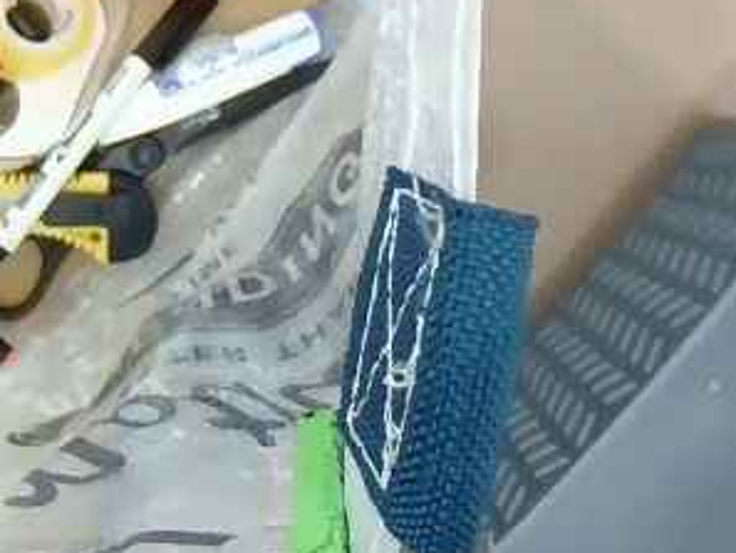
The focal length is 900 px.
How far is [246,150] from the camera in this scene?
372 mm

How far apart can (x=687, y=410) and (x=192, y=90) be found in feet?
0.933

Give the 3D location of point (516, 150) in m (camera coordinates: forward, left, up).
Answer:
(0.392, -0.066, 0.055)

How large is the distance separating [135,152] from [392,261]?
0.251 m

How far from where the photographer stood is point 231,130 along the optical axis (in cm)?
36.7

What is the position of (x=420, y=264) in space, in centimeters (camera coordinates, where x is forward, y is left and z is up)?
(11.6, -0.7, 0.2)

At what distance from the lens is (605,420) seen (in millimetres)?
299

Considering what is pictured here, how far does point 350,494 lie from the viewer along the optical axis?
0.124 metres

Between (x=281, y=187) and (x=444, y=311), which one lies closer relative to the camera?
(x=444, y=311)

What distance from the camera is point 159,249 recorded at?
37.5 centimetres

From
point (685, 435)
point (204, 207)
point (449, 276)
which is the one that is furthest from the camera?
point (685, 435)

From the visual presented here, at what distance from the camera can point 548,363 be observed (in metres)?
0.373

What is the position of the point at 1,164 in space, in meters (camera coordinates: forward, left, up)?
(0.324, 0.140, 0.043)

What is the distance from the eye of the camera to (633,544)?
445 millimetres

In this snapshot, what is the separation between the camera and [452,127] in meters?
0.125

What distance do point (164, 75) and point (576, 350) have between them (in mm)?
197

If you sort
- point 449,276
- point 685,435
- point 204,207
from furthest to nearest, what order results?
point 685,435
point 204,207
point 449,276

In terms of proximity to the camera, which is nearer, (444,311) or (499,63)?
(444,311)

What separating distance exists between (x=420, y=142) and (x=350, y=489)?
0.050 metres

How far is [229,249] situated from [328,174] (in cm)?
5.3

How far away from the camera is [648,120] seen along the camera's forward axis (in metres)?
0.398

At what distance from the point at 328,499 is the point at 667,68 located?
33.0 cm
